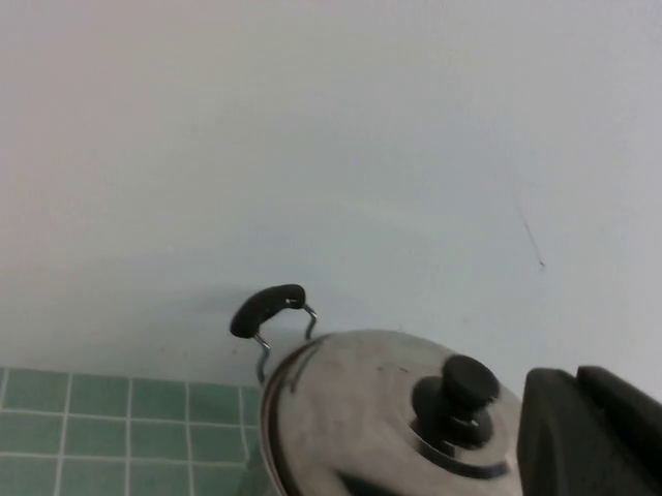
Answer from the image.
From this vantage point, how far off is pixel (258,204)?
48.6 centimetres.
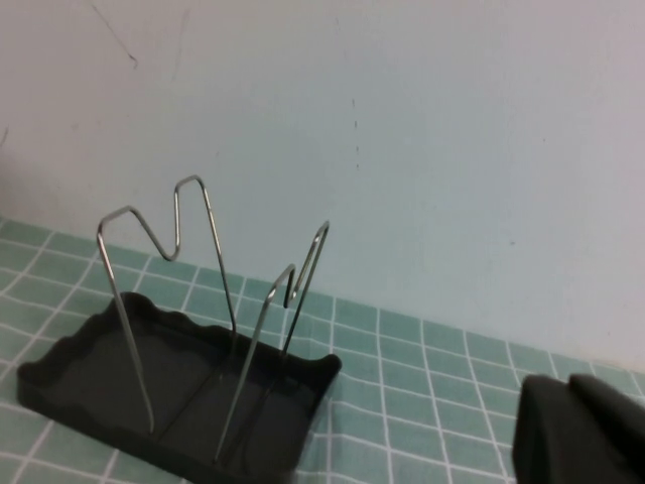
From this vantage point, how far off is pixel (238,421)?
46.0 centimetres.
